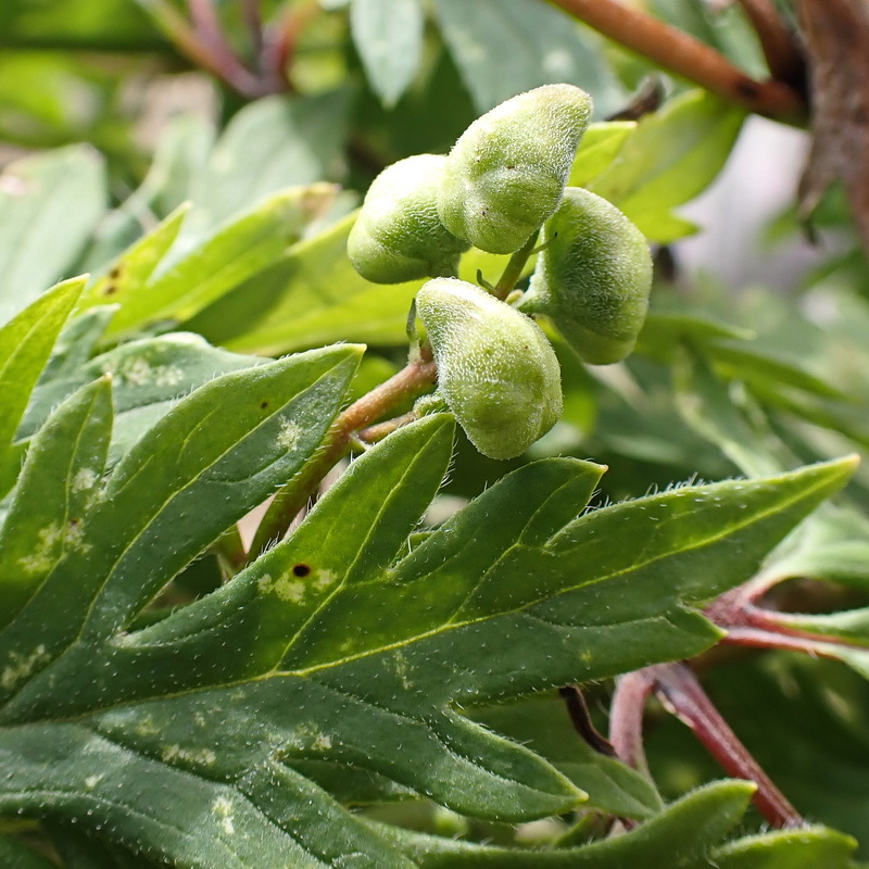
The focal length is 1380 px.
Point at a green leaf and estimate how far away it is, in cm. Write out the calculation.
Position in the image: (204, 261)
Endpoints: (91, 304), (332, 196)
Apparent size = sqrt((332 - 91)^2 + (304 - 196)^2) = 264 px
Actual size: about 1.7 cm
Depth = focal length * actual size / apparent size = 1380 * 1.7 / 264 = 8.9 cm
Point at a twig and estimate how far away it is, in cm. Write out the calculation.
Position in the image: (720, 740)
Endpoints: (659, 666), (792, 827)
Apparent size = sqrt((792 - 659)^2 + (827 - 666)^2) = 209 px
Actual size: about 1.2 cm
Depth = focal length * actual size / apparent size = 1380 * 1.2 / 209 = 7.9 cm
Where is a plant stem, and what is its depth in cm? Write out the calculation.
Position in the image: (341, 444)
Endpoints: (248, 562), (430, 349)
Apparent size = sqrt((430 - 248)^2 + (562 - 349)^2) = 280 px
Actual size: about 1.5 cm
Depth = focal length * actual size / apparent size = 1380 * 1.5 / 280 = 7.4 cm
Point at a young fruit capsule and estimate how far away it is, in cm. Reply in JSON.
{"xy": [490, 367], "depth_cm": 6.3}
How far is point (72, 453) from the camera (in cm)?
6.9
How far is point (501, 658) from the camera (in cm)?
6.8
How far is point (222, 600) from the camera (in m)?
0.070
